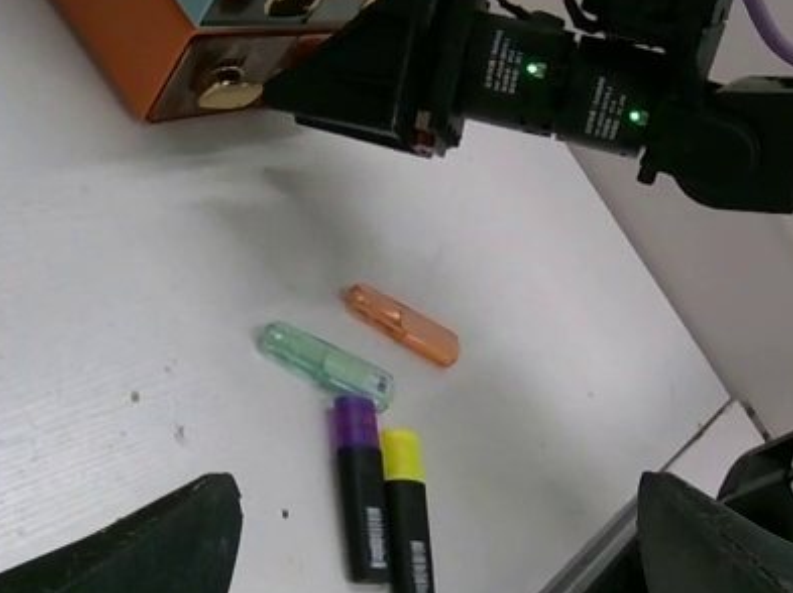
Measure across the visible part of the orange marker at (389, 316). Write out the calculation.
Real size ≈ 8.3 cm
Opposite edges: (348, 293), (457, 355)
Apparent size = √((457 − 348)² + (355 − 293)²) = 125 px
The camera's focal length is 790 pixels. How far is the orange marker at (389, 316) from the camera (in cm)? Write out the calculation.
Distance from the camera = focal length × real size / apparent size = 790 × 8.3 / 125 = 52.5 cm
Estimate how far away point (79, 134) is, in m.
0.424
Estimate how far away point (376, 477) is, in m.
0.432
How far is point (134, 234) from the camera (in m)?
0.418
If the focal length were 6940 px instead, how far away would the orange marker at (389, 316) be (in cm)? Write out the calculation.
Distance from the camera = focal length × real size / apparent size = 6940 × 8.3 / 125 = 460.8 cm
